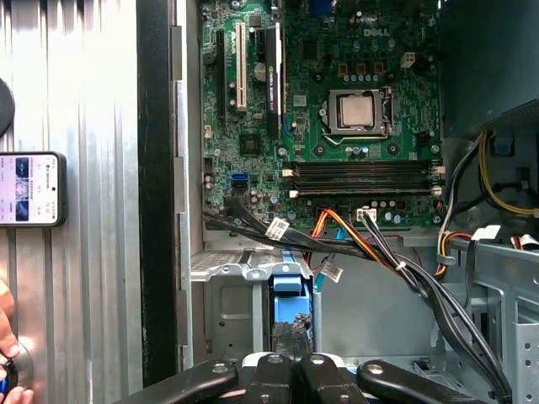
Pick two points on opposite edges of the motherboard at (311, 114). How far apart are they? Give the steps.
Actual size ≈ 24.4 cm
Endpoints: (203, 114), (440, 114)
Size in the image = 440 - 203 = 237 px
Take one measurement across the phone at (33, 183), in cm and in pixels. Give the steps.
Actual size ≈ 7.8 cm
Endpoints: (33, 152), (33, 226)
Size in the image = 226 - 152 = 74 px
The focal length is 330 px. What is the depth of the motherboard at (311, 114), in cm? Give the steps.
Distance = focal length · actual size / size in the image = 330 · 24.4 / 237 = 34.0 cm
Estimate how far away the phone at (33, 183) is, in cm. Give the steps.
Distance = focal length · actual size / size in the image = 330 · 7.8 / 74 = 34.8 cm
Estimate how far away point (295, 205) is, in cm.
33.9
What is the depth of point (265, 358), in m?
0.119
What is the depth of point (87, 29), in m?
0.359
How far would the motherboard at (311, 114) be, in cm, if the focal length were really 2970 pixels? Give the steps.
Distance = focal length · actual size / size in the image = 2970 · 24.4 / 237 = 305.8 cm
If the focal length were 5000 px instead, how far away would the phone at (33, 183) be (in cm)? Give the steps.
Distance = focal length · actual size / size in the image = 5000 · 7.8 / 74 = 527.0 cm
